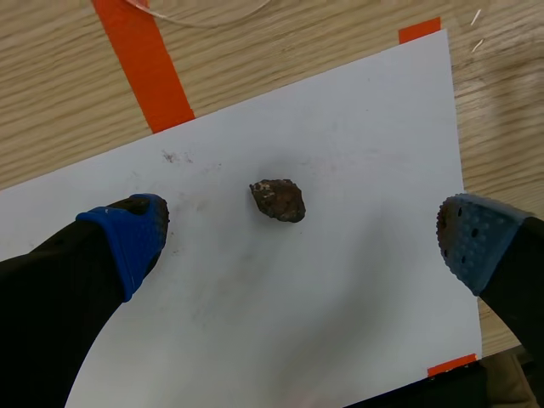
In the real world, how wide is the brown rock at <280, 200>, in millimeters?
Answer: 21
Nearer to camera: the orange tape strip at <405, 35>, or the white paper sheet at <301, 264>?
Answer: orange tape strip
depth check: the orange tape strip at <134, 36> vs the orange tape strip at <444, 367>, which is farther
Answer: orange tape strip at <444, 367>
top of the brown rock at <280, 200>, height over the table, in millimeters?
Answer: 21
